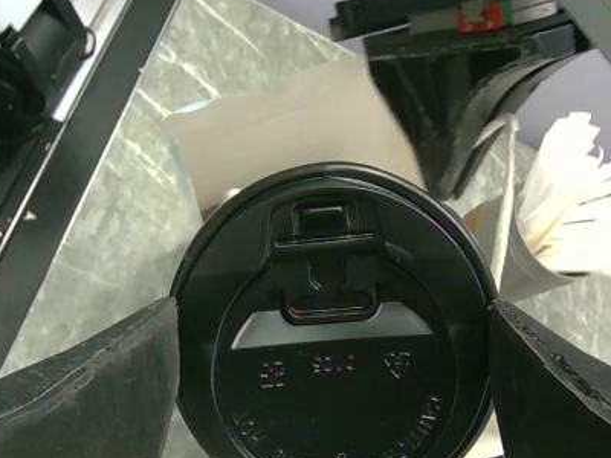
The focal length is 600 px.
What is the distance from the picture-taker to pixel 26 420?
82 mm

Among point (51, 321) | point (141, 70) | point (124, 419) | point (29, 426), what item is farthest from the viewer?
point (141, 70)

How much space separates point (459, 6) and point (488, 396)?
12.7 centimetres

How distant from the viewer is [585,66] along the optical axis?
68.9 cm

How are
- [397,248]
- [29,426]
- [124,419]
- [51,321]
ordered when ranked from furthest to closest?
1. [51,321]
2. [397,248]
3. [124,419]
4. [29,426]

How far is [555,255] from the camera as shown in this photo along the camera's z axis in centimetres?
55.4

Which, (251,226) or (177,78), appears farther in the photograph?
(177,78)

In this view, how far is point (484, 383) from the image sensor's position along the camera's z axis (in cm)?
14.1

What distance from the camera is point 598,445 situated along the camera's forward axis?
76 millimetres

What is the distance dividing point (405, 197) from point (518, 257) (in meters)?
0.418

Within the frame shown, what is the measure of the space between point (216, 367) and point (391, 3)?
151mm

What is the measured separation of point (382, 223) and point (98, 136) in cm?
48.0

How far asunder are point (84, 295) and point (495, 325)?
0.440 m

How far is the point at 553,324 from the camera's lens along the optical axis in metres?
0.701

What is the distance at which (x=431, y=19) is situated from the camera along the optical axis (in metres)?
0.211

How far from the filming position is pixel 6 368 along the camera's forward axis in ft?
1.544

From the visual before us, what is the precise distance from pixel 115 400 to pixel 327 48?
2.143ft

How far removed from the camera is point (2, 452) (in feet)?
0.250

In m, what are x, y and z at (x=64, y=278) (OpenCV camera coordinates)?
(-0.197, 0.041, 0.509)

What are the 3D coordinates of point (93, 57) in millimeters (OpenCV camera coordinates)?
(-200, -163, 590)

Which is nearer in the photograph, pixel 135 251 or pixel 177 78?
pixel 135 251

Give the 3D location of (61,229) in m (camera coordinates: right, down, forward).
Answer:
(-0.205, 0.001, 0.525)

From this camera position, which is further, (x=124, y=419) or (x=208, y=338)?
(x=208, y=338)
